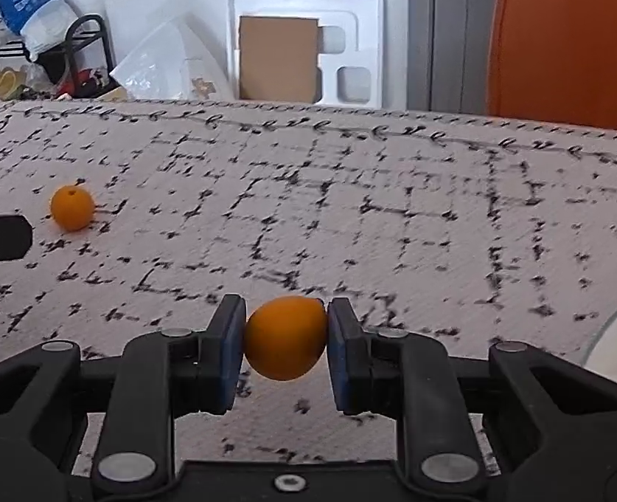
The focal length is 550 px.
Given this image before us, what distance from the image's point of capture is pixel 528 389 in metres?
0.078

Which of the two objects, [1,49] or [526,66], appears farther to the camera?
[1,49]

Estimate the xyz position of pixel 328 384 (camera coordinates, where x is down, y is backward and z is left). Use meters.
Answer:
(0.049, -0.197, -0.007)

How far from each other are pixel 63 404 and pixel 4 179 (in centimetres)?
30.7

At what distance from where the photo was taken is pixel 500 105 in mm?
505

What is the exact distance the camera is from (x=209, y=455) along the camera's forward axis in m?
0.177

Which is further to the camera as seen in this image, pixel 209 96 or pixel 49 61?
pixel 49 61

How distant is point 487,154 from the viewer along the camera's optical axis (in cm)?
32.1

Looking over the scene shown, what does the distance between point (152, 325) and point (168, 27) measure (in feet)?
4.809

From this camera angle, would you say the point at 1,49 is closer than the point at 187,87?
No

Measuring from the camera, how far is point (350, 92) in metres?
1.593

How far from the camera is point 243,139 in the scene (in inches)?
13.78

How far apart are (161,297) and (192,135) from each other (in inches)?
6.29

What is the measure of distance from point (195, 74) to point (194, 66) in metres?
0.033

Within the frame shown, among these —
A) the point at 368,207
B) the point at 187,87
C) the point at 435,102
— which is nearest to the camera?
the point at 368,207

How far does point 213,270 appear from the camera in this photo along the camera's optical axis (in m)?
0.248

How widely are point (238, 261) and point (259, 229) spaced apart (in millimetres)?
26

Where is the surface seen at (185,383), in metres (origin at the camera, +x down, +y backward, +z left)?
(0.024, -0.094, 0.021)

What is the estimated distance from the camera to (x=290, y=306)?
127 millimetres

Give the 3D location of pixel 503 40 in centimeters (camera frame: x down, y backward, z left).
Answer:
(-19.7, -47.9, -19.0)

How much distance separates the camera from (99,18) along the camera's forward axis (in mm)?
1629

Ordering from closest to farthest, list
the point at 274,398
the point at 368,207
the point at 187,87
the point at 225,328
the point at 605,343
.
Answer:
the point at 225,328
the point at 605,343
the point at 274,398
the point at 368,207
the point at 187,87

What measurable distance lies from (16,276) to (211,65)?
1406 millimetres
